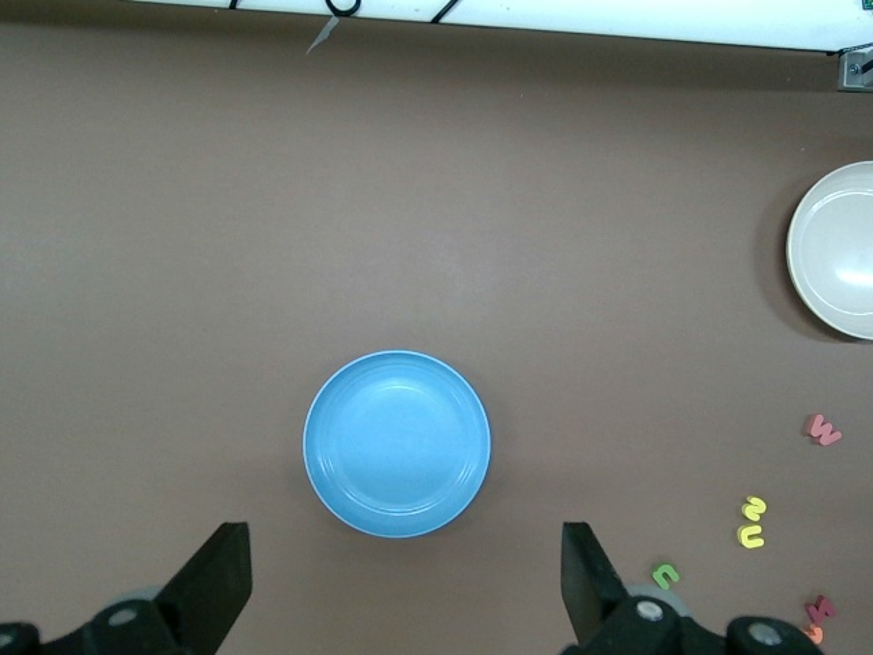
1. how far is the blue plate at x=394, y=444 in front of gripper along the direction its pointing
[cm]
40.4
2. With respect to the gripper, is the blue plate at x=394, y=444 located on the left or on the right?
left
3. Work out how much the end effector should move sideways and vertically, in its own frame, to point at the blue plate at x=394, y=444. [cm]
left 4.0; down 9.4
